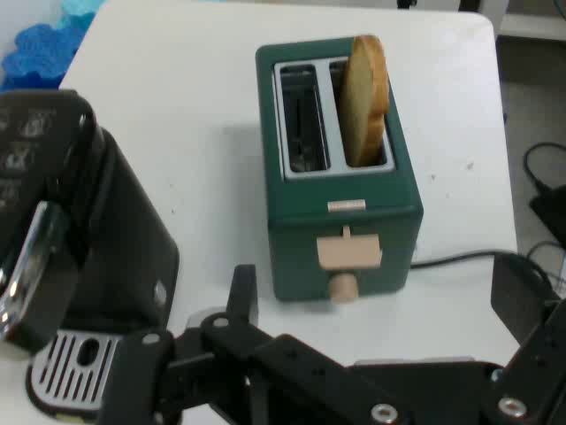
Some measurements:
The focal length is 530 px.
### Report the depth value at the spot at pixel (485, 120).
68cm

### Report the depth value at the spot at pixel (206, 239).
60cm

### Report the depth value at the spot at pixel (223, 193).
63cm

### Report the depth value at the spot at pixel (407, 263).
49cm

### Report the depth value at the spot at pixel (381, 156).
47cm

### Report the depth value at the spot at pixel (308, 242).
44cm

